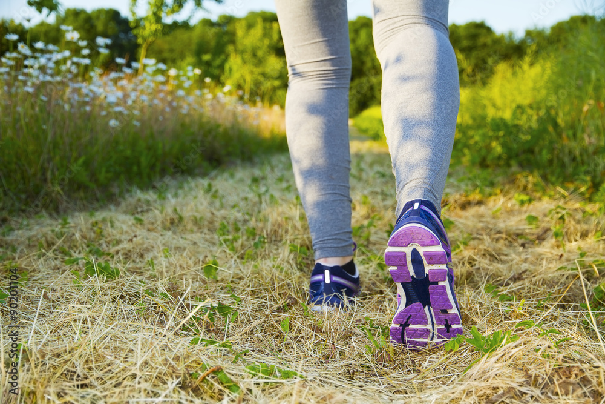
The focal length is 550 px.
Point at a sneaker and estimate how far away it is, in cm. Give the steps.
Location: (421, 278)
Opposite edges: (417, 199), (428, 344)
Size in the image = sqrt((428 - 417)**2 + (344 - 199)**2) = 145 px
Actual size ~ 23.0 cm
Distance = focal length * actual size / size in the image = 550 * 23.0 / 145 = 87.2 cm
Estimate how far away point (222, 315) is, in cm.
100.5
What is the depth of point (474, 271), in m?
1.278
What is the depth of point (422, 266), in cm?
86.0
